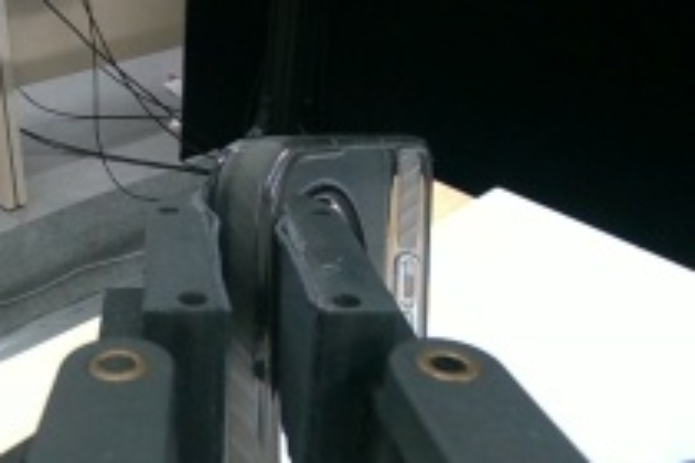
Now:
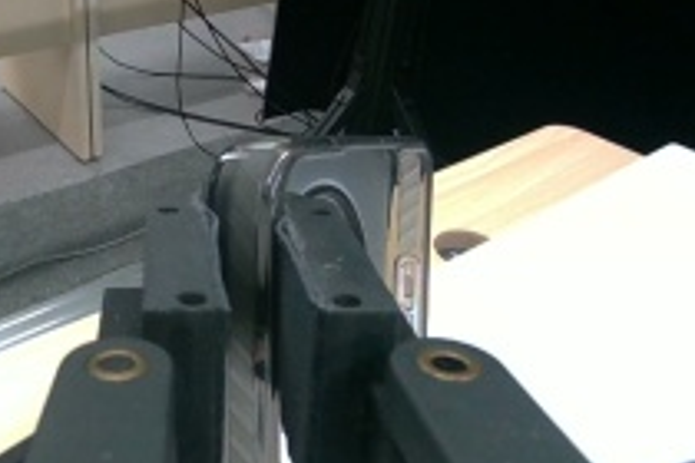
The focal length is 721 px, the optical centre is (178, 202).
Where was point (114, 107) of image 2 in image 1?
[39, 153]
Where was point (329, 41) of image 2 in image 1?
[236, 83]
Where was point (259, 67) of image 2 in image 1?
[180, 107]
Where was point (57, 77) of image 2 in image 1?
out of view
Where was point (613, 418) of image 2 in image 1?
hidden
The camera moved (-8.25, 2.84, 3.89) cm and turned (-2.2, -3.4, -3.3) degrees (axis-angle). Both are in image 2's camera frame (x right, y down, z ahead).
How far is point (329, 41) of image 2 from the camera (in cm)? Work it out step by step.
Same point in image 1: (236, 83)
Lens distortion: small
With the camera's turn undone = (236, 83) rotated by (2.2, 3.4, 3.3) degrees = (288, 58)
Shift in x = 288 - 329 = -41 px
Pixels from centre = 288 - 178 = 110 px
Depth = (focal length * move right - pixels from centre * move ahead) / shift = (721 * (-8.25) - 110 * 3.89) / (-41) = (-5948.25 - 427.9) / (-41) = -6376.15 / (-41) = 155.5 cm
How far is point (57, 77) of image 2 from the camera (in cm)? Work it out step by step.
Same point in image 1: out of view, so can't triangulate
Estimated depth: about 181.6 cm
